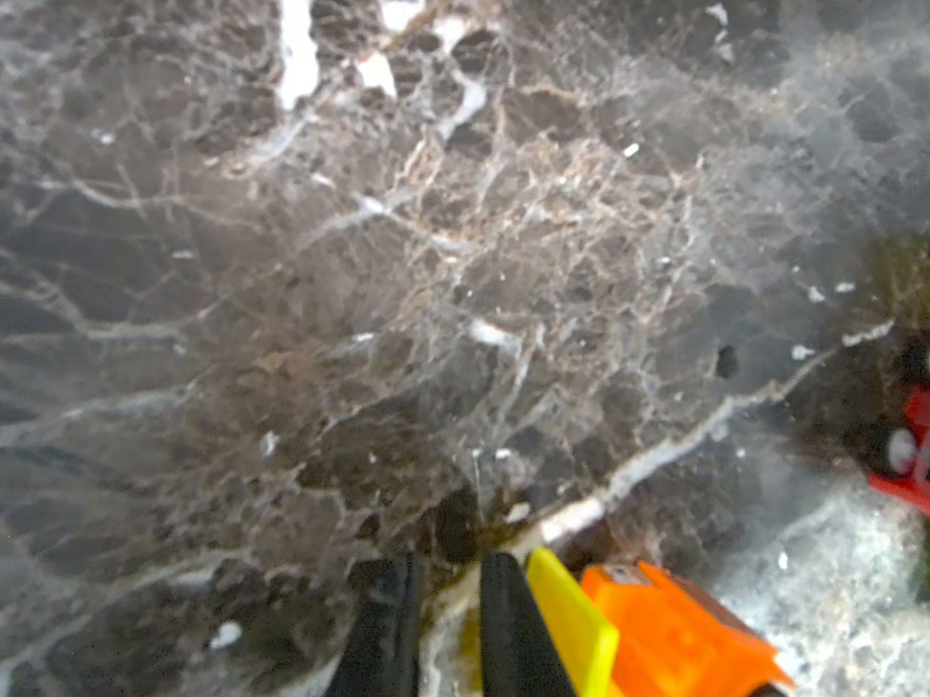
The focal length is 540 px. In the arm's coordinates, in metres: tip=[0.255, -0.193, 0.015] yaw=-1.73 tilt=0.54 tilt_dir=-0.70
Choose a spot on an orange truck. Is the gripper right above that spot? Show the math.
Orange truck: pixel (674, 654)
Going straight down, the gripper lands at: (440, 560)
Error right in the picture ~ 0.035 m
Error up in the picture ~ -0.011 m
Picture right, in the arm's axes = (cos(yaw), sin(yaw)) = (cos(-1.73), sin(-1.73)) = (-0.159, -0.987)
Picture up, in the arm's axes = (-sin(yaw), cos(yaw)) = (0.987, -0.159)
Move = error right * picture right + error up * picture up = 0.035 * (-0.159, -0.987) + (-0.011) * (0.987, -0.159) = (-0.016, -0.033) m
Goal = tip + move = (0.255, -0.193) + (-0.016, -0.033) = (0.239, -0.226) m
Length of the move = sqrt((-0.016)**2 + (-0.033)**2) = 0.037 m
Lined up (within 0.02 m)? 0.037 >= 0.02, so no
